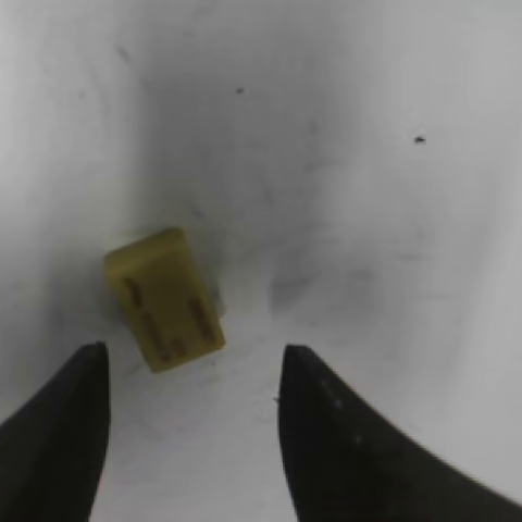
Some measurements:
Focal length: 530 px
The distance separating the eraser from the fingertips is 3 cm.
